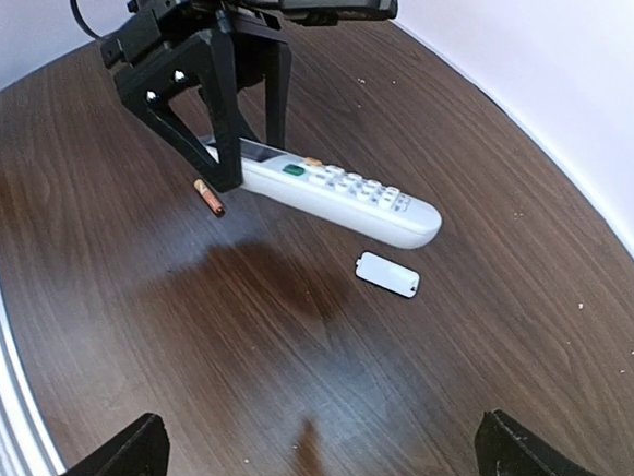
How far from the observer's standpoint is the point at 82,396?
0.873ft

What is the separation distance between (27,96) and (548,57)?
0.792m

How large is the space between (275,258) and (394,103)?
0.277 m

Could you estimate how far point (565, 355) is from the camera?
1.085 feet

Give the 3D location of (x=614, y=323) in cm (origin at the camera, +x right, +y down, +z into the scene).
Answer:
(37.7, 10.7, 35.4)

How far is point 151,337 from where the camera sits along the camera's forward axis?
0.989 ft

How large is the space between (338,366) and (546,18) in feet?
1.733

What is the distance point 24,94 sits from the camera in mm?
433

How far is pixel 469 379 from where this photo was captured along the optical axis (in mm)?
313

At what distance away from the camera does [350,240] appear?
36.8 centimetres

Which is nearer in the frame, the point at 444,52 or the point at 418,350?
the point at 418,350

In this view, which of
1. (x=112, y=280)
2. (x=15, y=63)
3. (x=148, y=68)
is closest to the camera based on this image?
(x=148, y=68)

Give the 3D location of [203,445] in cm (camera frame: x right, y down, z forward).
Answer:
(-9.4, 17.2, 26.4)

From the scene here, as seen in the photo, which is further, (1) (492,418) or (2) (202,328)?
(2) (202,328)

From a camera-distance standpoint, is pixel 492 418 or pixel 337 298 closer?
pixel 492 418

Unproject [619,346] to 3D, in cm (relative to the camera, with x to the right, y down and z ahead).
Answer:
(37.8, 13.4, 34.1)

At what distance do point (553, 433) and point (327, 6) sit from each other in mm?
415

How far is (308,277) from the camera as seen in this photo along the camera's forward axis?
0.345 metres

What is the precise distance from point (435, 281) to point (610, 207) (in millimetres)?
347

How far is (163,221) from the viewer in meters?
0.357

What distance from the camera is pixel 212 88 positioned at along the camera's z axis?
16.1cm

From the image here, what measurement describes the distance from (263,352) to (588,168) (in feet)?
1.700

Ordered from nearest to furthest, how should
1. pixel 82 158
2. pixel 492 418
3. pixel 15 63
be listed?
pixel 492 418, pixel 82 158, pixel 15 63
